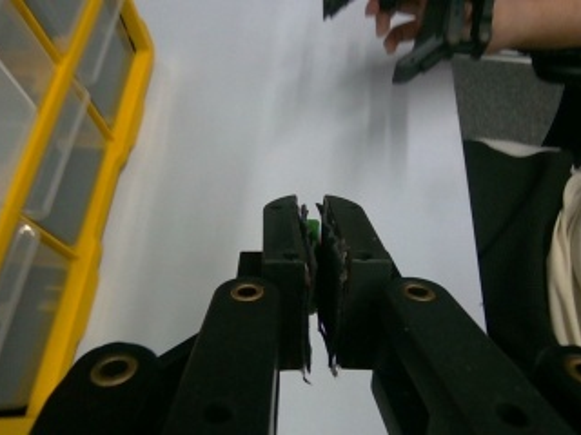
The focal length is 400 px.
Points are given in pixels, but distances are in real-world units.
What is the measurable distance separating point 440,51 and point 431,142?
0.376 ft

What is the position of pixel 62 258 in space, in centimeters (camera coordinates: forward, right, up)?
(30.5, -18.2, -3.3)

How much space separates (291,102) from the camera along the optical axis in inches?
16.68

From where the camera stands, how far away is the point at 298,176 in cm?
38.3

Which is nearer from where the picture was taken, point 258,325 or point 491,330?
point 258,325

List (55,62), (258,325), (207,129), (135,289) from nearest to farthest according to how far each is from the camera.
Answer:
(258,325) < (55,62) < (135,289) < (207,129)

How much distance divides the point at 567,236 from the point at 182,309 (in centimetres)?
37.5

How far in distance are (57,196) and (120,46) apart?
183mm

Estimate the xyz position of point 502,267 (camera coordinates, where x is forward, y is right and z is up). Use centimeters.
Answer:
(38.4, 20.2, -4.8)

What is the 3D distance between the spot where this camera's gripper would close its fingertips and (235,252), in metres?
0.242

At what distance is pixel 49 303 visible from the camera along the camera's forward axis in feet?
0.957

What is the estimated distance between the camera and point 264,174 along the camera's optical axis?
385mm

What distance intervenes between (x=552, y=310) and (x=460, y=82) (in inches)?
43.20

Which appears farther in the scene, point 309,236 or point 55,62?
point 55,62

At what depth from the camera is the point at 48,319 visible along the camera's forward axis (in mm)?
289

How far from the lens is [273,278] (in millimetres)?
81

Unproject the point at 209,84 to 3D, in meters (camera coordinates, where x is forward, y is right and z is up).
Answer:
(0.436, -0.090, 0.149)

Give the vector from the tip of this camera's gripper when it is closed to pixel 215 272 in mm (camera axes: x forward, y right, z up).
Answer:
(227, -70, -41)

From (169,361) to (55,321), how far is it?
28.7 centimetres

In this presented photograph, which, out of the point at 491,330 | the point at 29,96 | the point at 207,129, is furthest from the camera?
the point at 207,129

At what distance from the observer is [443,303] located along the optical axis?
0.233 feet

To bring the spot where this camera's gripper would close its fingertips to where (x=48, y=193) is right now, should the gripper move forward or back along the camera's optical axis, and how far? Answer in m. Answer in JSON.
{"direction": "forward", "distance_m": 0.152}

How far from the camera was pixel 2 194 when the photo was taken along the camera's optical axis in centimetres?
23.6

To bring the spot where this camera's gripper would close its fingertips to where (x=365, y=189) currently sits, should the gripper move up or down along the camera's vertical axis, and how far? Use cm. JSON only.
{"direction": "up", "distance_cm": 3.4}

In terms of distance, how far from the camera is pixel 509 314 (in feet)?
1.193

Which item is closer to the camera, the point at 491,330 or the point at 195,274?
the point at 195,274

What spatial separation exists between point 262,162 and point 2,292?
240 mm
